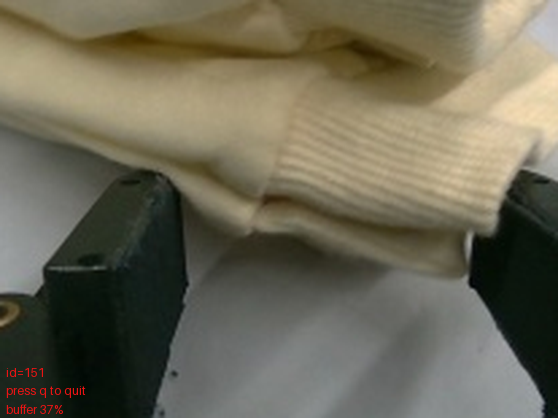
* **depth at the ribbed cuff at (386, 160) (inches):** 3
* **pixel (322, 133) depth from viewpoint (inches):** 3
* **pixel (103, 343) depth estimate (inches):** 3
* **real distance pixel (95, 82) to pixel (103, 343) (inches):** 2
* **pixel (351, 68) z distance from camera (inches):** 4
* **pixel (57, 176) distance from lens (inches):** 5
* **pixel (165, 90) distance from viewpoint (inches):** 4
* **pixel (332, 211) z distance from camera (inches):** 3
